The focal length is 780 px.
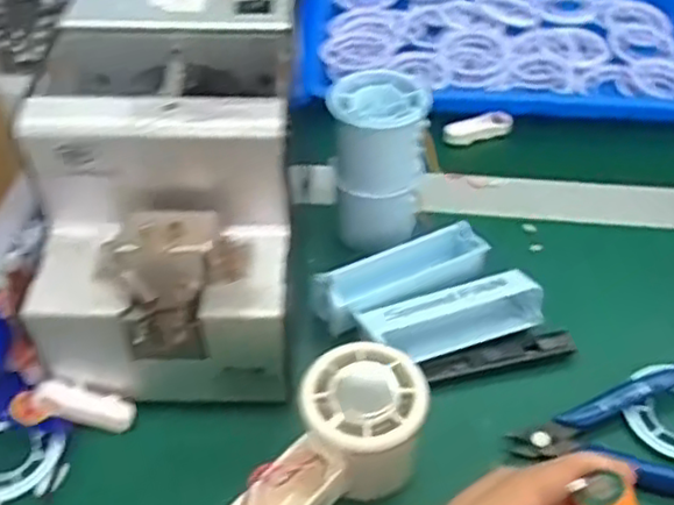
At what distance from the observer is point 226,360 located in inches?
15.41

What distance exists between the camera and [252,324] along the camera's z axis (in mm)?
371

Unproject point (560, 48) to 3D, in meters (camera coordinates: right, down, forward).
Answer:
(0.186, -0.170, 0.648)

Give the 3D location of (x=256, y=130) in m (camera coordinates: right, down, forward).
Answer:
(-0.036, -0.055, 0.353)

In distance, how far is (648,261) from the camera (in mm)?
480

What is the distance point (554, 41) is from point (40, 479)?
1.692 ft

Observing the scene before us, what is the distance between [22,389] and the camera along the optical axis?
1.340 ft

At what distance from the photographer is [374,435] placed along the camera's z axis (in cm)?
34.9

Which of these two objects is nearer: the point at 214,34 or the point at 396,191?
the point at 214,34

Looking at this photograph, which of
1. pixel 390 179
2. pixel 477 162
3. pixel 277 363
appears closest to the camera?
pixel 277 363

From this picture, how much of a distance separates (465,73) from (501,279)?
24.0cm

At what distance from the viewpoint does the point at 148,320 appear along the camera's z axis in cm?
37.6

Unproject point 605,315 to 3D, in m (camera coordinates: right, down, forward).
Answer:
(0.172, 0.041, 0.499)

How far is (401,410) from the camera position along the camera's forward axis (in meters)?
0.35

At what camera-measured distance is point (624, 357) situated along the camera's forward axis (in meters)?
0.50

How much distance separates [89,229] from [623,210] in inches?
14.02

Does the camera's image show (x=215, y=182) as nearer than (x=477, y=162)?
Yes

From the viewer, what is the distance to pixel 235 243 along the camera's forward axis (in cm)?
38.8

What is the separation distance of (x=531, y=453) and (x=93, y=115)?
0.893 feet

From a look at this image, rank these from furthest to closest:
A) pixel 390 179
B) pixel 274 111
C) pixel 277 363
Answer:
pixel 390 179 > pixel 277 363 > pixel 274 111

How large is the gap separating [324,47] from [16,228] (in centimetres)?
33.9

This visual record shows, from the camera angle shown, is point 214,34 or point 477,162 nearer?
point 214,34

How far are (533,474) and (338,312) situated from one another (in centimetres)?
15.5
